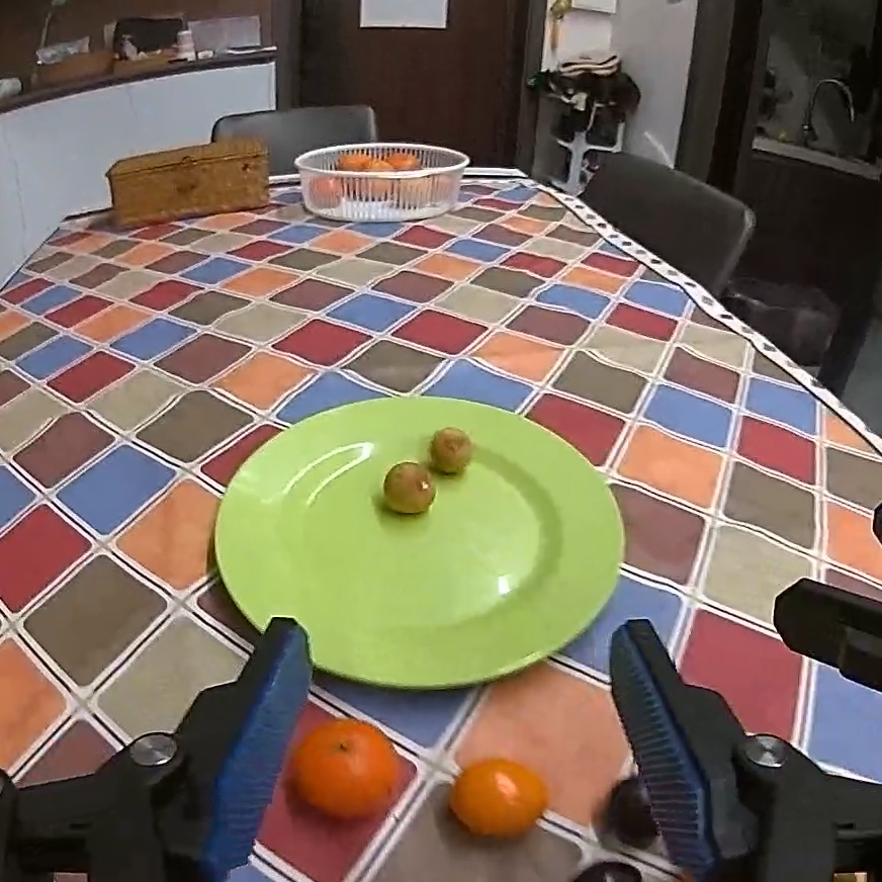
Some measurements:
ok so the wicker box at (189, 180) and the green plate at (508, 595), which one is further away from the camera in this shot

The wicker box is more distant.

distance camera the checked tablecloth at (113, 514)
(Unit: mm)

That's 342 mm.

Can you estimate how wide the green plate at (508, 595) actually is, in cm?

Looks like 22 cm.

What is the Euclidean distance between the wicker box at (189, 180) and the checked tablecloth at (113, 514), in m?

roughly 0.68 m

